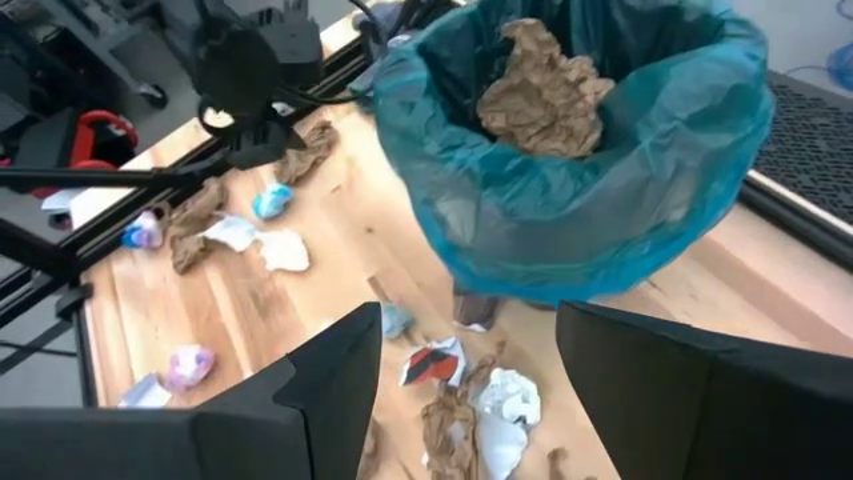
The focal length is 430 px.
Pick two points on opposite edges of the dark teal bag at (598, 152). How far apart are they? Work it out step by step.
Physical span: about 23.0 cm
Edges: (385, 152), (757, 152)
Span in the image = 757 - 385 = 372 px
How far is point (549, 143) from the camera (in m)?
0.376
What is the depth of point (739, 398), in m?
0.054
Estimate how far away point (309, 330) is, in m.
0.507
